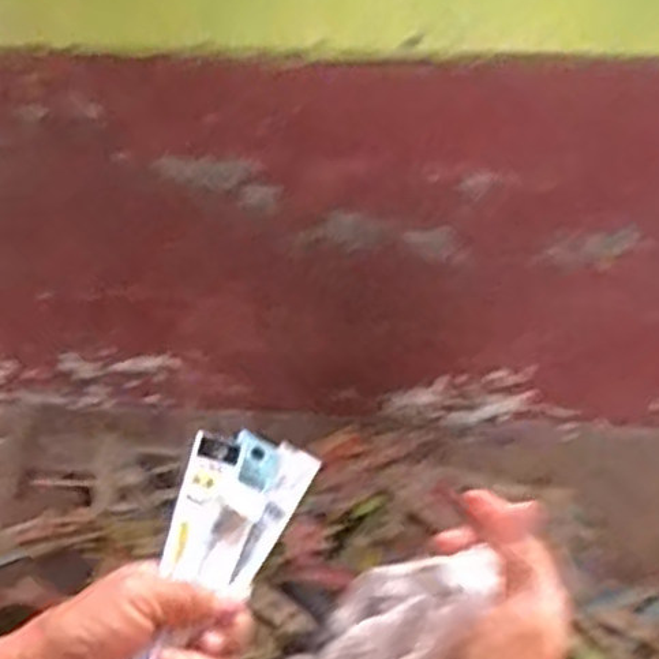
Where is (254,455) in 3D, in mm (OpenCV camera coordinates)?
(-39, 65, 483)

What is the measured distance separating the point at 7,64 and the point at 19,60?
0.013 meters

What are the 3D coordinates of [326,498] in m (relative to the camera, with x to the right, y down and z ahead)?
(-0.003, 0.197, 1.090)

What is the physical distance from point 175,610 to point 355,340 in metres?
0.734

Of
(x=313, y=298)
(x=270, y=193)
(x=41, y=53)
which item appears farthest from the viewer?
(x=313, y=298)

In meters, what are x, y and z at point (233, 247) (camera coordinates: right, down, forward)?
(-0.105, -0.089, 1.042)

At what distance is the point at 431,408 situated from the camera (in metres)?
1.181

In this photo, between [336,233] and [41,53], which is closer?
[41,53]

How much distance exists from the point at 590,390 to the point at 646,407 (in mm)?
79

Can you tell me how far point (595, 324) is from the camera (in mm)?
1094

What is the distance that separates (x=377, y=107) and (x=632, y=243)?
0.313 meters

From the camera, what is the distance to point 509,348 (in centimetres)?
112.2

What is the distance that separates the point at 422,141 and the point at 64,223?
1.281 ft

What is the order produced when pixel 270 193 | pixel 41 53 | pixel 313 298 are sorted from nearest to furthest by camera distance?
pixel 41 53 → pixel 270 193 → pixel 313 298

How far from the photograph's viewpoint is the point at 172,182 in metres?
0.987

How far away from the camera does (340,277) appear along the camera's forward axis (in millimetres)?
1071

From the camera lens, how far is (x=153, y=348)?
1.144 metres

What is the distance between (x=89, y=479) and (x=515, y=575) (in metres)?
0.786

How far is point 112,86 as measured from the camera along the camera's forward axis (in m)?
0.916

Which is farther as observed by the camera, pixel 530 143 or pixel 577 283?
pixel 577 283

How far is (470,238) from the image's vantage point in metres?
1.028

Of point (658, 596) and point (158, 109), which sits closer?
point (158, 109)

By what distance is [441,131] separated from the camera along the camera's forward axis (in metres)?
0.941
